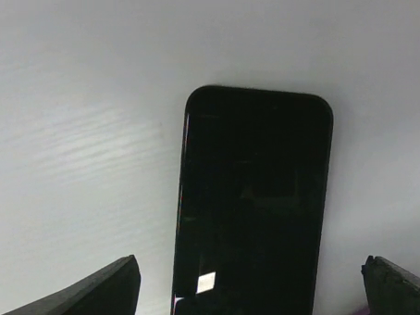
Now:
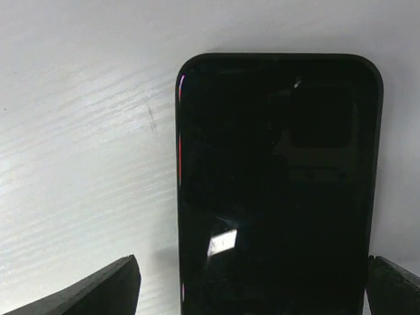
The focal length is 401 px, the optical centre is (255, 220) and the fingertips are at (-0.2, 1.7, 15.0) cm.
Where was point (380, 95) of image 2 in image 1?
[331, 127]
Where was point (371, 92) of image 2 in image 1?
[324, 121]
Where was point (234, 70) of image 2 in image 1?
[229, 99]
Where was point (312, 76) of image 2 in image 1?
[283, 107]
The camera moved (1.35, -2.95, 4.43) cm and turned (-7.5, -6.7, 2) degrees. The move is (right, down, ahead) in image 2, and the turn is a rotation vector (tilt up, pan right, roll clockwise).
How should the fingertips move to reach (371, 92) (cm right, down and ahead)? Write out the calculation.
Match in image 1: (324, 121)
Lens distortion: small
Without the rotation = (324, 121) rotated by (7.5, 6.7, -2) degrees = (373, 56)
Shift in y = 56 - 92 = -36 px
Pixels from centre = 56 - 220 = -164 px
Depth = (focal length · move down - pixels from centre · move ahead) / shift = (401 · (-2.95) - (-164) · 4.43) / (-36) = (-1182.95 - (-726.52)) / (-36) = -456.43 / (-36) = 12.7 cm
Right of the camera = (x - centre x) · depth / focal length = (371 - 255) · 12.7 / 401 = 3.7 cm
Down from the camera = (y - centre y) · depth / focal length = (92 - 220) · 12.7 / 401 = -4.1 cm
Offset = (right, down, depth) - fingertips = (3.7, -4.1, 12.7) - (-0.2, 1.7, 15.0) = (3.9, -5.8, -2.3) cm
Between the fingers? no
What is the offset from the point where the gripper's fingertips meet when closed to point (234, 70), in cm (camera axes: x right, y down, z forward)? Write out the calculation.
Match in image 1: (229, 99)
Lens distortion: small
Without the rotation = (229, 99) rotated by (7.5, 6.7, -2) degrees = (271, 39)
Shift in x = 271 - 234 = 37 px
Pixels from centre = 271 - 255 = 16 px
Depth = (focal length · move right - pixels from centre · move ahead) / shift = (401 · 1.35 - 16 · 4.43) / 37 = (541.35 - 70.88) / 37 = 470.47 / 37 = 12.7 cm
Right of the camera = (x - centre x) · depth / focal length = (234 - 255) · 12.7 / 401 = -0.7 cm
Down from the camera = (y - centre y) · depth / focal length = (70 - 220) · 12.7 / 401 = -4.8 cm
Offset = (right, down, depth) - fingertips = (-0.7, -4.8, 12.7) - (-0.2, 1.7, 15.0) = (-0.5, -6.5, -2.3) cm
Between the fingers? no
